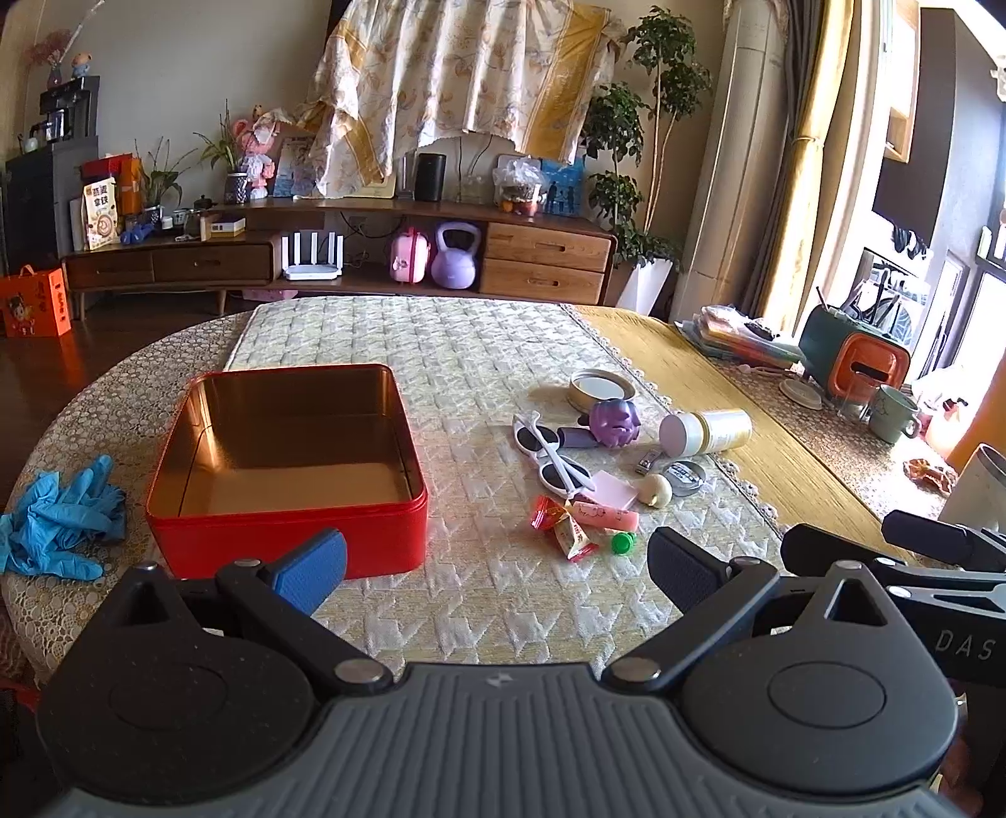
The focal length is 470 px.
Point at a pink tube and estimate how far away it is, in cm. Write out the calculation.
Pixel: (591, 515)
Opposite edges: (569, 510), (637, 524)
Apparent size = √((637 - 569)² + (524 - 510)²) = 69 px
Real size ≈ 5.4 cm
Distance from the camera = focal length · real size / apparent size = 470 · 5.4 / 69 = 36.8 cm
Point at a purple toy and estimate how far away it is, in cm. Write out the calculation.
Pixel: (613, 421)
Opposite edges: (589, 427), (638, 418)
Apparent size = √((638 - 589)² + (427 - 418)²) = 50 px
Real size ≈ 4.9 cm
Distance from the camera = focal length · real size / apparent size = 470 · 4.9 / 50 = 46.1 cm
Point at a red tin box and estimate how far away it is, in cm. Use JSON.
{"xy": [270, 458], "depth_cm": 36.6}
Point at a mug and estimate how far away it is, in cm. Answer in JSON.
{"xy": [892, 410], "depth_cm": 56.4}
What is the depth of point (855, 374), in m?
0.62
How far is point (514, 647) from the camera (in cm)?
26.0
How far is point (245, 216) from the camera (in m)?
1.61
